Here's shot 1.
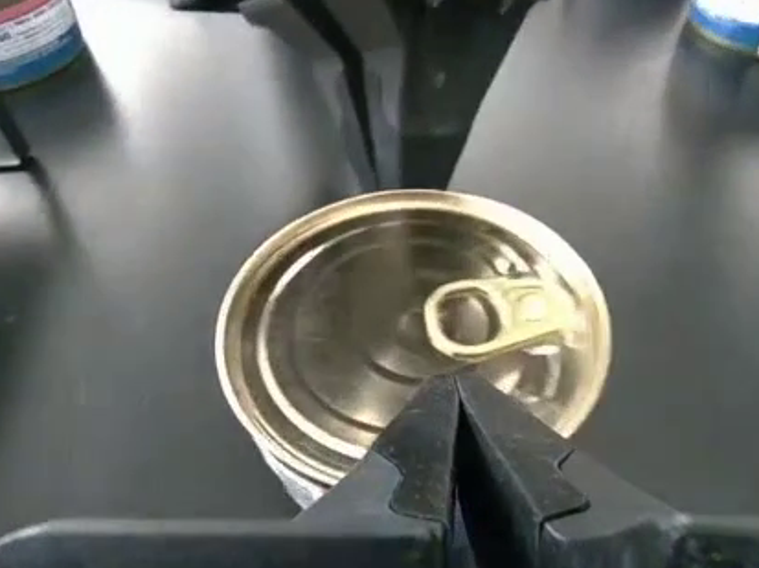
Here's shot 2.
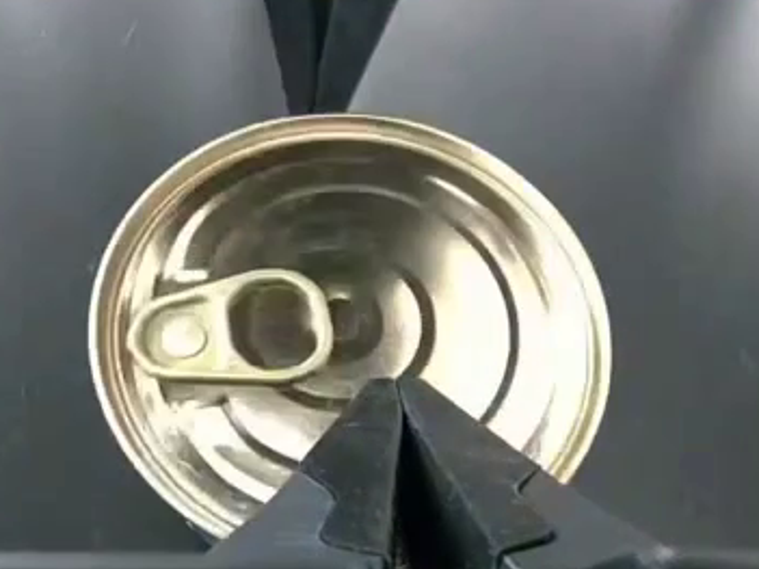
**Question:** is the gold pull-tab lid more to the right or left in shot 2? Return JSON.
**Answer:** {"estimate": "left"}

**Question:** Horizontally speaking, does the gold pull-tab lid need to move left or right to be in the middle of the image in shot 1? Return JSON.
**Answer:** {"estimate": "left"}

